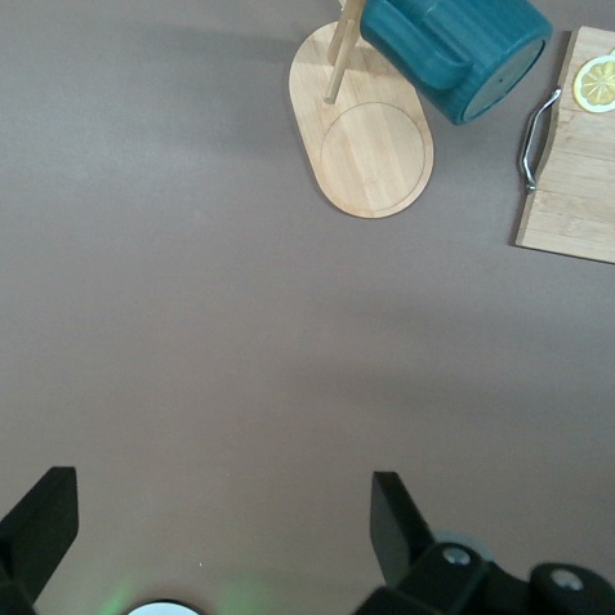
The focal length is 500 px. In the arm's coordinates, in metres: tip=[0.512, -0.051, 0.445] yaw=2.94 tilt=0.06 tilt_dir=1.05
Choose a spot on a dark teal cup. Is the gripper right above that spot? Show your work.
Dark teal cup: at (463, 48)
Where the gripper would land: (255, 308)
Error right in the image ≈ 0.134 m
Error up in the image ≈ 0.195 m
Image right, in the arm's axes = (cos(yaw), sin(yaw)) = (cos(2.94), sin(2.94)) = (-0.980, 0.200)
Image up, in the arm's axes = (-sin(yaw), cos(yaw)) = (-0.200, -0.980)
Move = error right × image right + error up × image up = 0.134 × (-0.980, 0.200) + 0.195 × (-0.200, -0.980) = (-0.170, -0.164) m
New position = tip + move = (0.512, -0.051) + (-0.170, -0.164) = (0.342, -0.215) m
Distance to move = √((-0.170)² + (-0.164)²) = 0.236 m
Lined up (within 0.02 m)? 0.236 ≥ 0.02, so no
